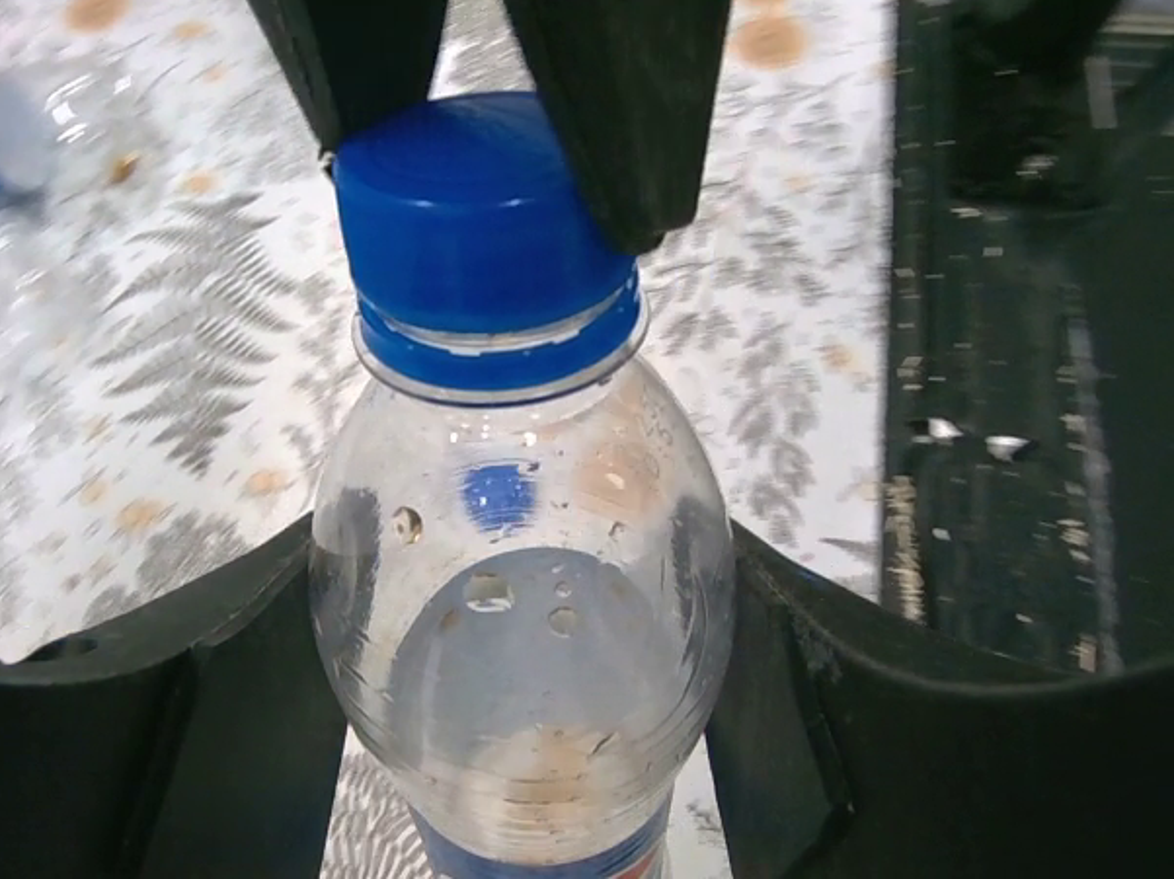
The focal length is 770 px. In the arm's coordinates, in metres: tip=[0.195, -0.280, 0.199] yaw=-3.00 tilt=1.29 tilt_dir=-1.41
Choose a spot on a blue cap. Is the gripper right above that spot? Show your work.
Blue cap: pixel (478, 207)
Going straight down, the gripper lands at: (527, 510)
Offset right in the picture ≈ 0.004 m
Offset up in the picture ≈ -0.002 m
Picture right, in the arm's axes = (cos(yaw), sin(yaw)) = (cos(-3.00), sin(-3.00)) = (-0.990, -0.141)
Picture up, in the arm's axes = (-sin(yaw), cos(yaw)) = (0.141, -0.990)
Move = offset right × picture right + offset up × picture up = 0.004 × (-0.990, -0.141) + (-0.002) × (0.141, -0.990) = (-0.004, 0.001) m
Goal = tip + move = (0.195, -0.280) + (-0.004, 0.001) = (0.191, -0.279) m
Distance to move = √((-0.004)² + 0.001²) = 0.004 m
Lined up (within 0.02 m)? 0.004 < 0.02, so yes
